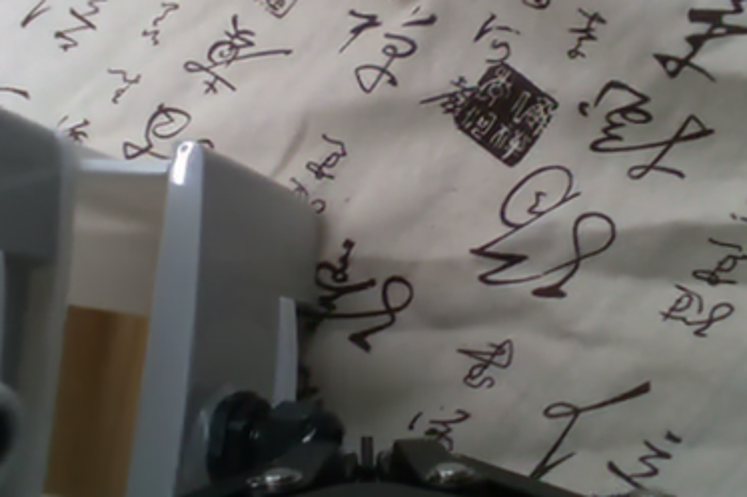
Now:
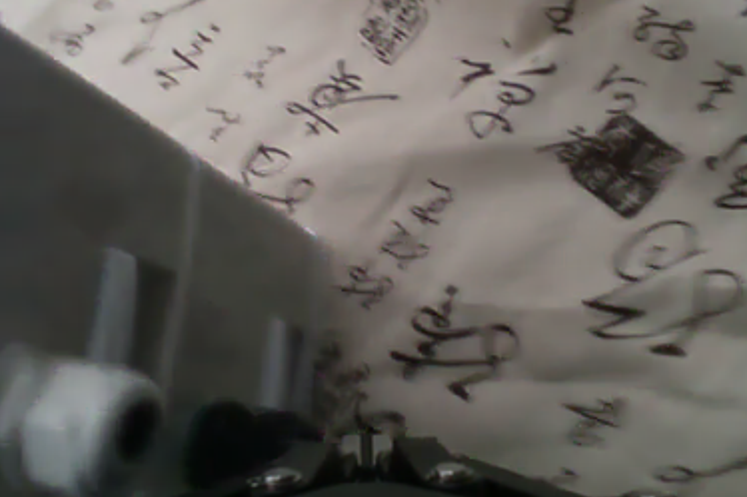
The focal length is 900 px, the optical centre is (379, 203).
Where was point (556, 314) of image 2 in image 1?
[446, 263]
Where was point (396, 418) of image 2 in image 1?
[304, 372]
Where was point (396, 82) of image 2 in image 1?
[288, 37]
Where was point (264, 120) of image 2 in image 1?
[163, 80]
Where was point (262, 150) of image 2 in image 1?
[163, 110]
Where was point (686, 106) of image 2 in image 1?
[557, 54]
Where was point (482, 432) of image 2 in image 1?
[380, 378]
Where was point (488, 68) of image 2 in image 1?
[375, 20]
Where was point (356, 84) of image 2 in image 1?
[250, 40]
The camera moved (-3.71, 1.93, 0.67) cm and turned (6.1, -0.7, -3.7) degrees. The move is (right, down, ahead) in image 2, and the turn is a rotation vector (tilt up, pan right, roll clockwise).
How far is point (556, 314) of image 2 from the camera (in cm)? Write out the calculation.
Match in image 1: (446, 263)
Lens distortion: small
With the camera's turn undone = (446, 263) rotated by (-6.1, 0.7, 3.7) degrees = (451, 365)
Disparity in x = 451 − 556 = -105 px
Pixels from centre = 451 − 379 = 72 px
Depth = (focal length × move right − pixels from centre × move ahead) / disparity = (900 × (-3.71) − 72 × 0.67) / (-105) = (-3339 − 48.24) / (-105) = -3387.24 / (-105) = 32.3 cm
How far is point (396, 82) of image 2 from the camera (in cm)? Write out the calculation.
Match in image 1: (288, 37)
Lens distortion: small
With the camera's turn undone = (288, 37) rotated by (-6.1, 0.7, 3.7) degrees = (308, 130)
Disparity in x = 308 − 396 = -88 px
Pixels from centre = 308 − 379 = -71 px
Depth = (focal length × move right − pixels from centre × move ahead) / disparity = (900 × (-3.71) − (-71) × 0.67) / (-88) = (-3339 − (-47.57)) / (-88) = -3291.43 / (-88) = 37.4 cm
